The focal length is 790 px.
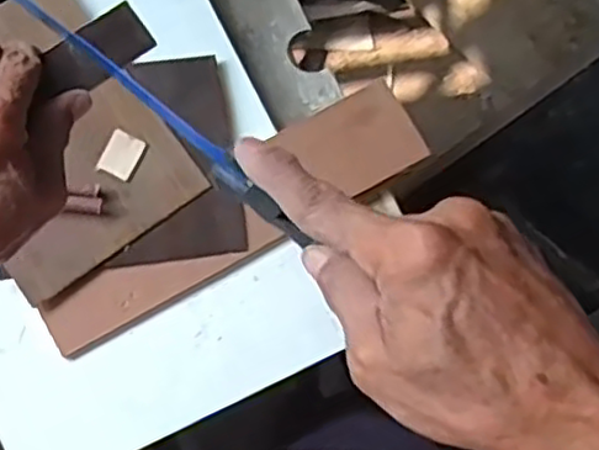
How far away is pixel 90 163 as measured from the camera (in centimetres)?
67.1

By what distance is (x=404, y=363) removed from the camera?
0.936ft

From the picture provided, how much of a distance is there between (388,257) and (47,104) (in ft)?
0.595

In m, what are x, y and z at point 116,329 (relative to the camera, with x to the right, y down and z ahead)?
(-0.159, 0.091, 0.668)

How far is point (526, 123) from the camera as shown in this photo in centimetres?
91.6

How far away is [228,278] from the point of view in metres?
0.687

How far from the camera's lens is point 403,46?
1399mm

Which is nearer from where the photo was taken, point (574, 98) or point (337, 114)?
point (337, 114)

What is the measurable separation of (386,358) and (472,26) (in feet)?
3.697

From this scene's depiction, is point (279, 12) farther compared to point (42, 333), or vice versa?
point (279, 12)

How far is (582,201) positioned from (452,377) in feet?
2.298

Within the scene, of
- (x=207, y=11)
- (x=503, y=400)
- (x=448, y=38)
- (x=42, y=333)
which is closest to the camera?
(x=503, y=400)

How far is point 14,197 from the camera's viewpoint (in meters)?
0.333

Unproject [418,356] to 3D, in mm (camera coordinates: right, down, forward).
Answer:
(37, 44, 282)

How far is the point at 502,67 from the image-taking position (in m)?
1.355

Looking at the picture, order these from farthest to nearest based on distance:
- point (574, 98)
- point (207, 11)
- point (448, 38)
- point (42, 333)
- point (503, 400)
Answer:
point (448, 38), point (574, 98), point (207, 11), point (42, 333), point (503, 400)

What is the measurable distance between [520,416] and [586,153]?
2.130 feet

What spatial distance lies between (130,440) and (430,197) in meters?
0.559

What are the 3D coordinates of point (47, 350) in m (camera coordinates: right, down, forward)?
(-0.216, 0.109, 0.651)

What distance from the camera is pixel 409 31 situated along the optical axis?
141.0 centimetres

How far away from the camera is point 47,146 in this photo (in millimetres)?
359

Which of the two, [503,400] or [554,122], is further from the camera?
[554,122]

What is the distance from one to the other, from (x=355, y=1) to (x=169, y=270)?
2.770ft
